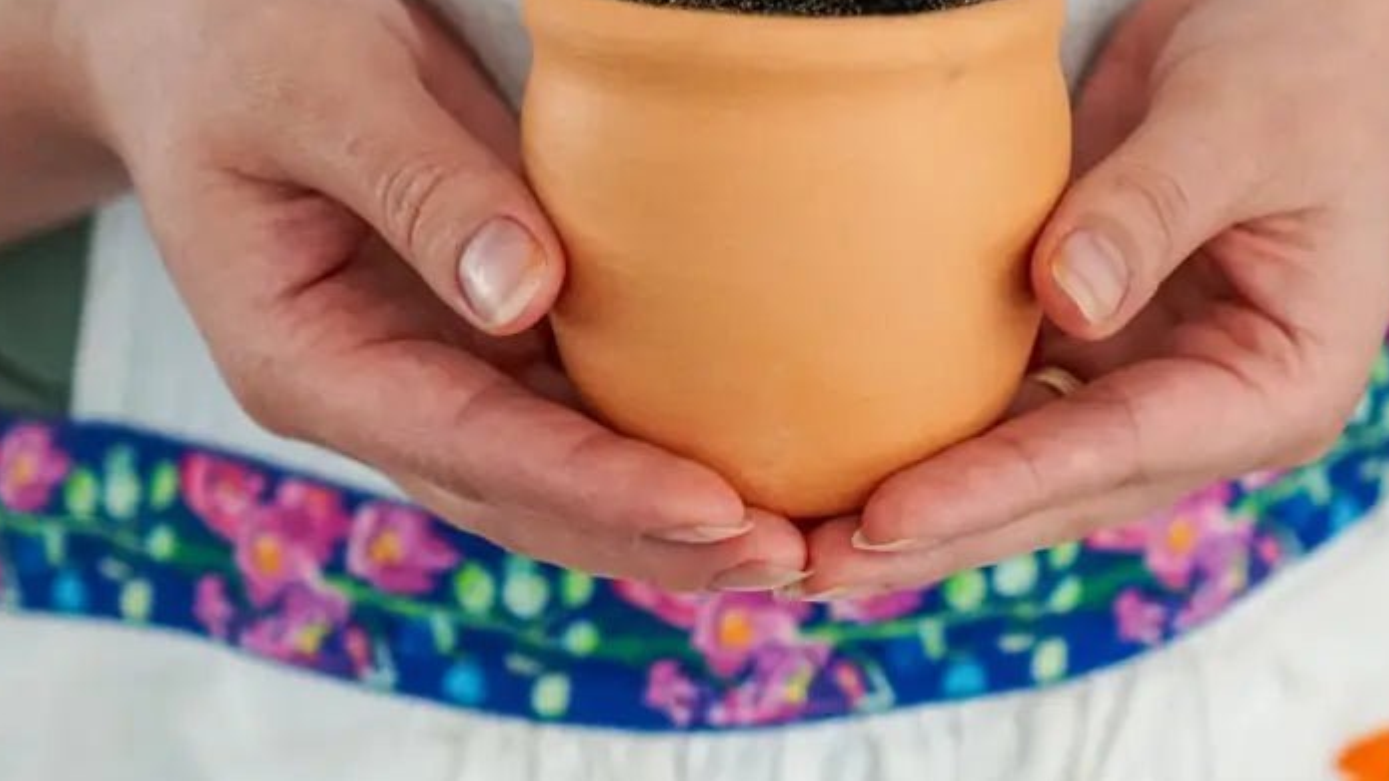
- camera-to-terracotta pot distance: 95.2 cm.
- distance between the terracotta pot at (798,216) and the blue floral waistband at (596,628): 17.0 cm.
- the blue floral waistband observed depth: 108.3 cm.
